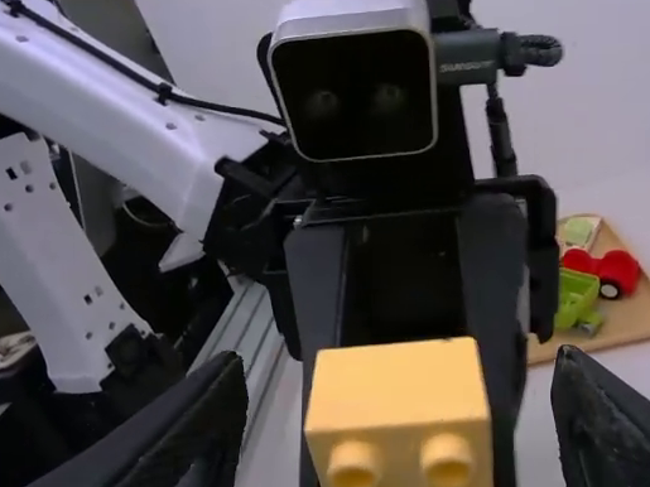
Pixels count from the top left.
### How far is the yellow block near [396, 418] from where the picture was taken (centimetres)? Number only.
8

